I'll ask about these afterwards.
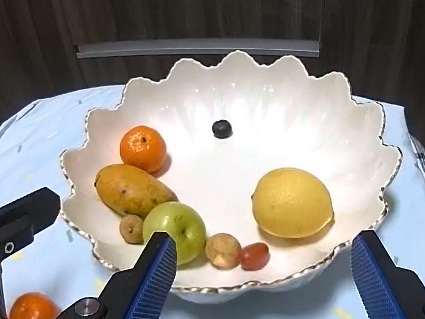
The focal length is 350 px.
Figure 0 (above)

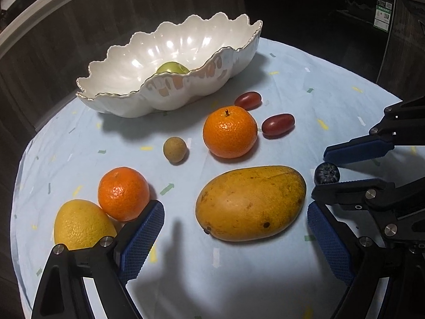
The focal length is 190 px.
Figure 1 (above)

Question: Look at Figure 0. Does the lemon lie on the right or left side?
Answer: right

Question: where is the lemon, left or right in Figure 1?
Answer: left

